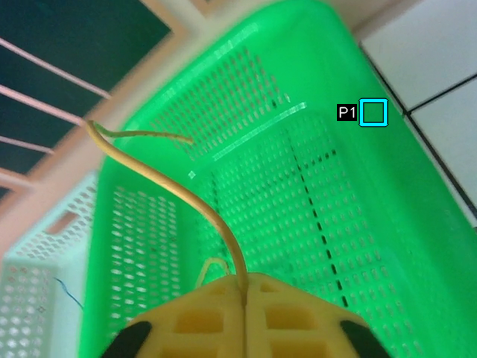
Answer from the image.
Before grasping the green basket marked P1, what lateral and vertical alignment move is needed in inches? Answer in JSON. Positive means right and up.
{"right_in": 2.6, "up_in": 1.5}

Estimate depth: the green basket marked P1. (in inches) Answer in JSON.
{"value_in": 5.8}

